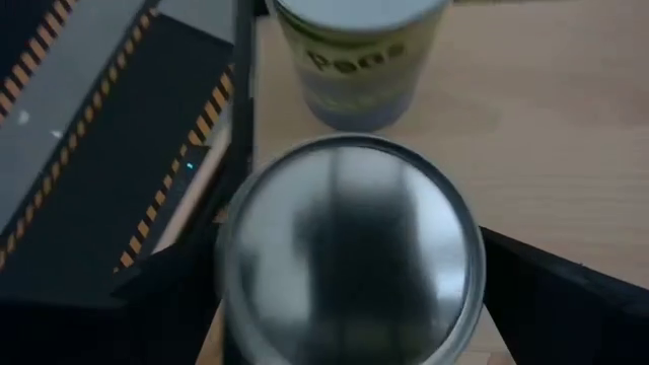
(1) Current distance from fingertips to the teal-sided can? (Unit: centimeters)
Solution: The teal-sided can is 6.4 cm away.
